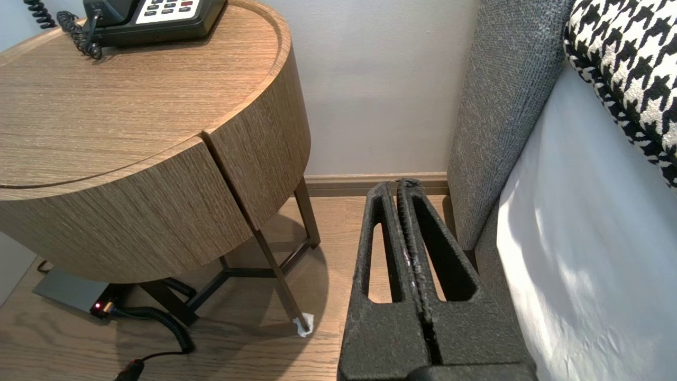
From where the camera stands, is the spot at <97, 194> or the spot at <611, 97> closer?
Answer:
spot at <611, 97>
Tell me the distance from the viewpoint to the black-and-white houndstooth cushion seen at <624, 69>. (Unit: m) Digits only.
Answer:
0.194
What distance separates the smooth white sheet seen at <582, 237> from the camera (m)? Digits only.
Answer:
0.300
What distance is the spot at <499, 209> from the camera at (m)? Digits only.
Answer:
0.474
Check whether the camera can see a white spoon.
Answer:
No.
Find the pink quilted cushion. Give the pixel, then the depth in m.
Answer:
Not in view.
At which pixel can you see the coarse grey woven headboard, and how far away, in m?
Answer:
<508, 105>, 0.358 m
